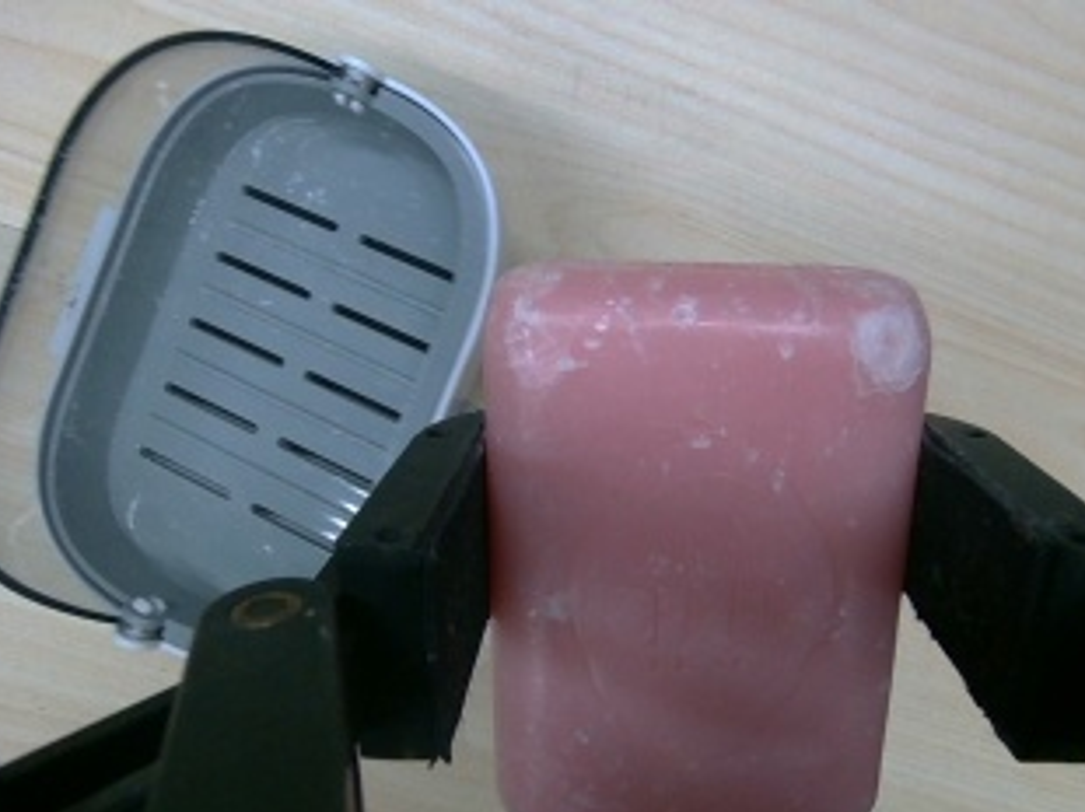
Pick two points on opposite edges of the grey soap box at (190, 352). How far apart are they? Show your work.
True span: about 14.5 cm
Endpoints: (4, 584), (403, 88)
Apparent span = sqrt((403 - 4)^2 + (584 - 88)^2) = 637 px
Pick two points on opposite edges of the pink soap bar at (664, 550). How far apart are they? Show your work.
True span: about 4.6 cm
Endpoints: (495, 548), (905, 555)
Apparent span = sqrt((905 - 495)^2 + (555 - 548)^2) = 410 px
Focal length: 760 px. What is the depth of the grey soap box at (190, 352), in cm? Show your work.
Depth = focal length * true span / apparent span = 760 * 14.5 / 637 = 17.3 cm
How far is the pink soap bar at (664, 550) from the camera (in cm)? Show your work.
Depth = focal length * true span / apparent span = 760 * 4.6 / 410 = 8.5 cm
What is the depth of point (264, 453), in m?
0.173
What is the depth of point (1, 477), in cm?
18.0
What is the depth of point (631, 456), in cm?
8.1
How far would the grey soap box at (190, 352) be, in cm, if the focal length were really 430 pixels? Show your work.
Depth = focal length * true span / apparent span = 430 * 14.5 / 637 = 9.8 cm
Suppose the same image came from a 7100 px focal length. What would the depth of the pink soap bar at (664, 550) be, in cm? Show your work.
Depth = focal length * true span / apparent span = 7100 * 4.6 / 410 = 79.7 cm
